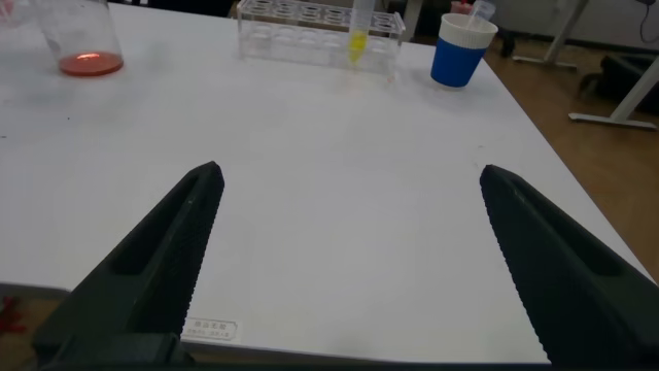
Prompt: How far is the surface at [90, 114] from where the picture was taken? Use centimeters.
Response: 36.5 cm

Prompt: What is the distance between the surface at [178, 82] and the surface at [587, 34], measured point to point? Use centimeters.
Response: 410.8 cm

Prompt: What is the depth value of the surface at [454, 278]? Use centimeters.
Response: 26.8 cm

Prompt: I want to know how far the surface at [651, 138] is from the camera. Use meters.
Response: 2.023 m

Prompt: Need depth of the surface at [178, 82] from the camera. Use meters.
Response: 0.435 m

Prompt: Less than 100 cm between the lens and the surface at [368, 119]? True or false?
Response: true

